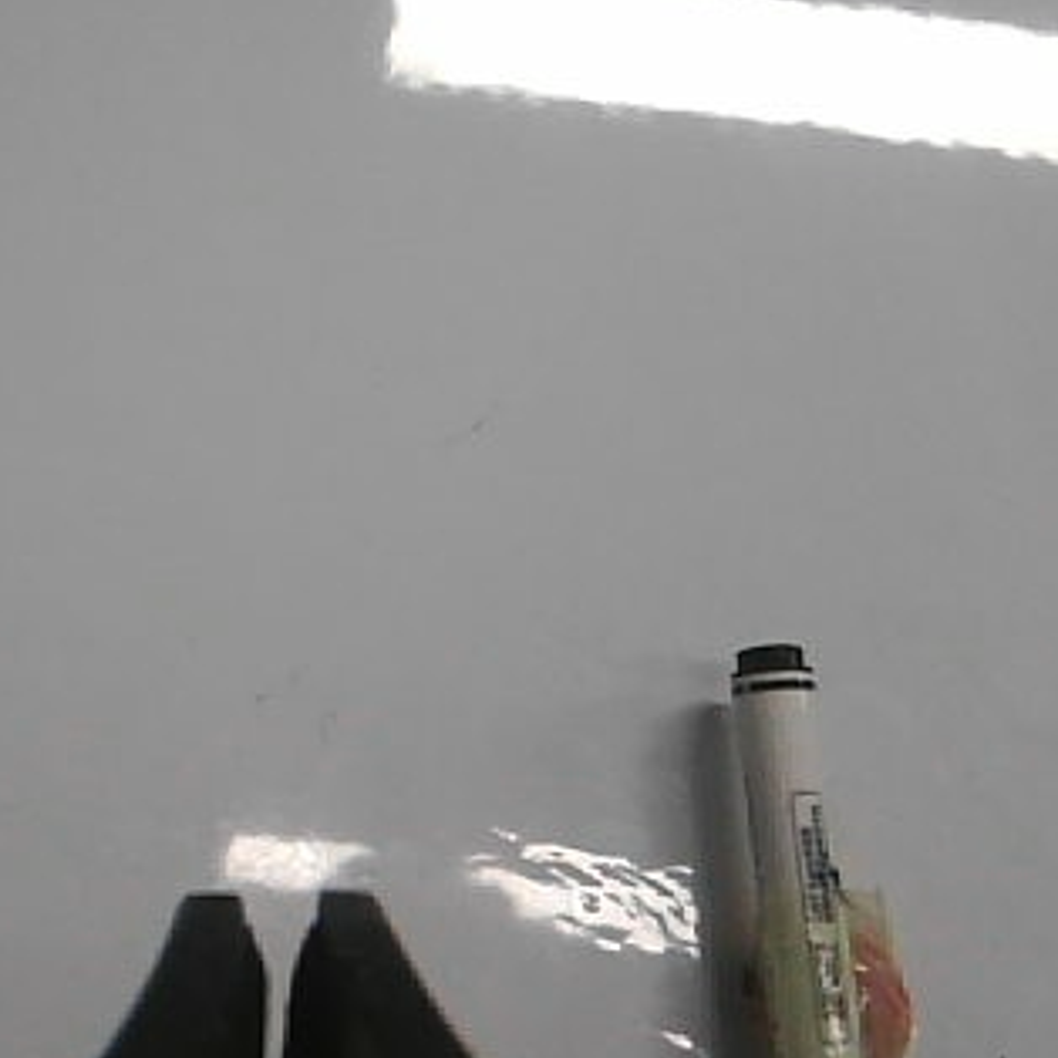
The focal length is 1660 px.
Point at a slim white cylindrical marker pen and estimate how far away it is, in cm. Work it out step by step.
Pixel: (810, 995)
Opposite edges: (772, 1036), (859, 1026)
Size in the image = √((859 - 772)² + (1036 - 1026)²) = 88 px
Actual size ≈ 1.5 cm
Distance from the camera = focal length × actual size / size in the image = 1660 × 1.5 / 88 = 28.3 cm
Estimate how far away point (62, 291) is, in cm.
34.9
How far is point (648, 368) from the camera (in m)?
0.354
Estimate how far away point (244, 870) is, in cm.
32.3
